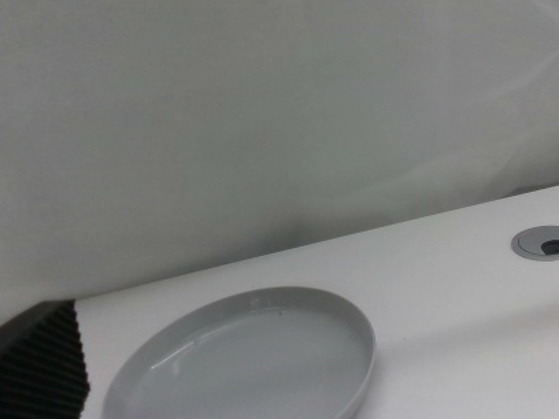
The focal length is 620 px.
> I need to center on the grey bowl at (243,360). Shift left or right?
Left
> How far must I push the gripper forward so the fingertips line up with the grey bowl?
0.279m
